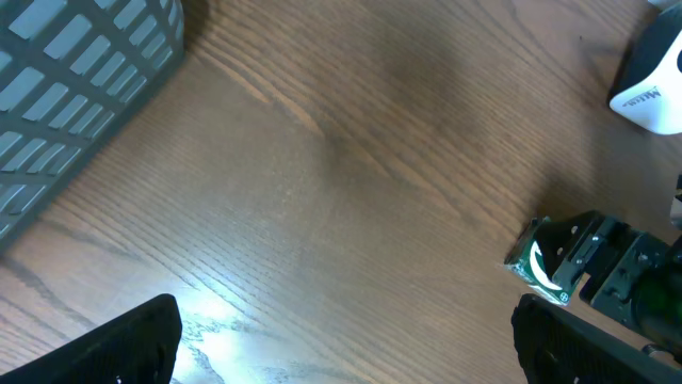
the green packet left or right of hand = right
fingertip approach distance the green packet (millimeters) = 199
